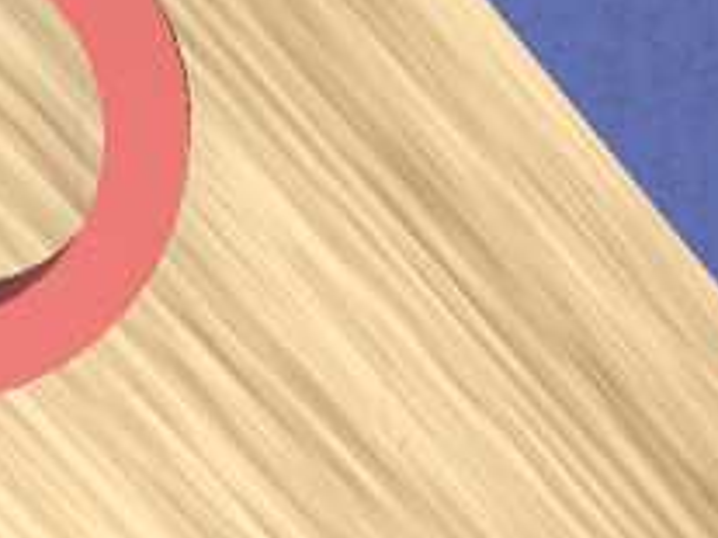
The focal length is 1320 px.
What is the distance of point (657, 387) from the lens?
1.089ft

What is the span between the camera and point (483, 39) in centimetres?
31.4

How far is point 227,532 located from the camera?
32.5 centimetres

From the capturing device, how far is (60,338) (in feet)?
0.868

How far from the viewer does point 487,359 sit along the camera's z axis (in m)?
0.326

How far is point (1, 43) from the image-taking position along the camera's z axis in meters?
0.300

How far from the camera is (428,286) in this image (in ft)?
1.054
